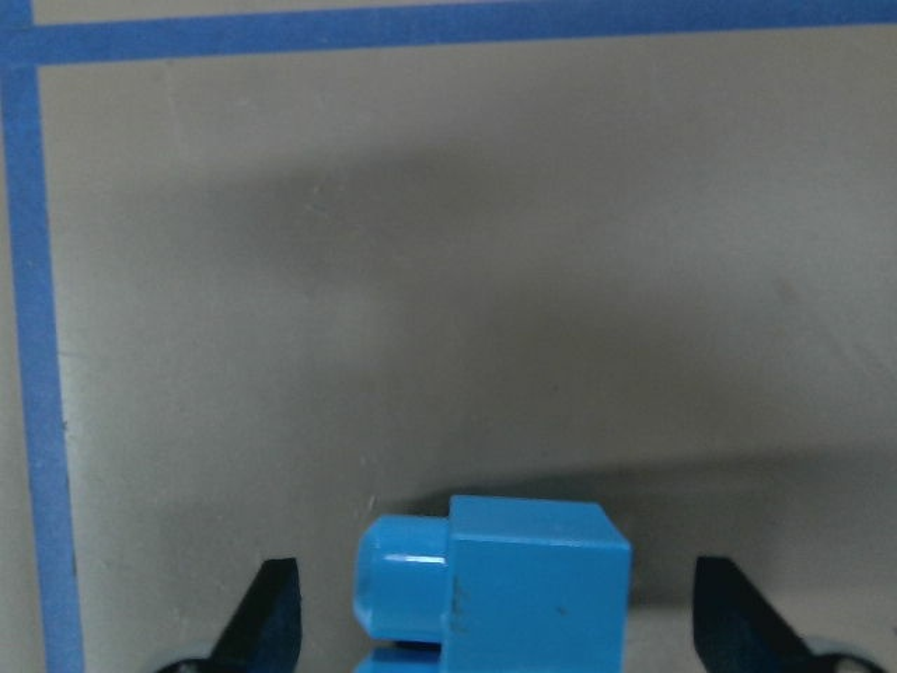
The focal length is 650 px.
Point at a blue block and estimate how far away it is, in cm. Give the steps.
Position in the image: (512, 582)
Edge pixels: (356, 584), (628, 584)
Span in the image = 628 - 356 = 272 px
Physical span ≈ 5.8 cm
Distance = focal length · physical span / span in the image = 650 · 5.8 / 272 = 13.9 cm
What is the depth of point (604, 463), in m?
0.165
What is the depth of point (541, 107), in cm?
16.2
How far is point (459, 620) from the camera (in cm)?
13.5
